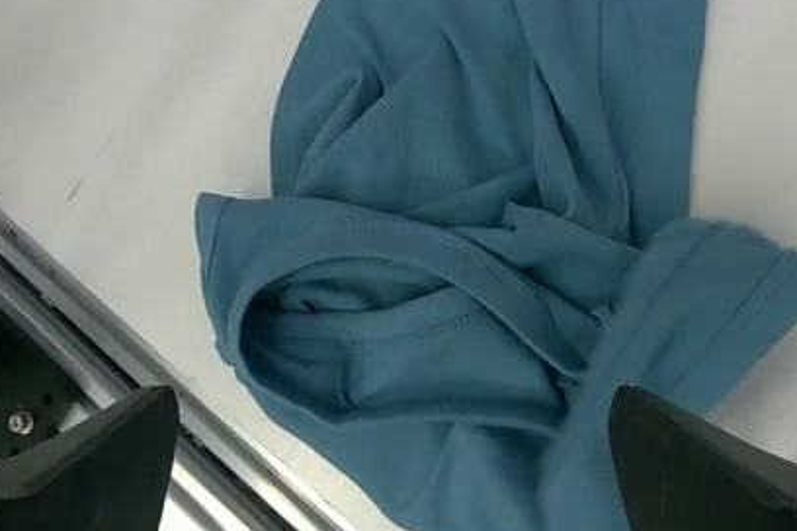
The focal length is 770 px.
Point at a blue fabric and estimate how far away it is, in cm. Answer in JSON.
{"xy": [473, 258], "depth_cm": 32.9}
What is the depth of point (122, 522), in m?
0.121
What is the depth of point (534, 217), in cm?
32.9
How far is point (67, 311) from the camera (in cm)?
46.7
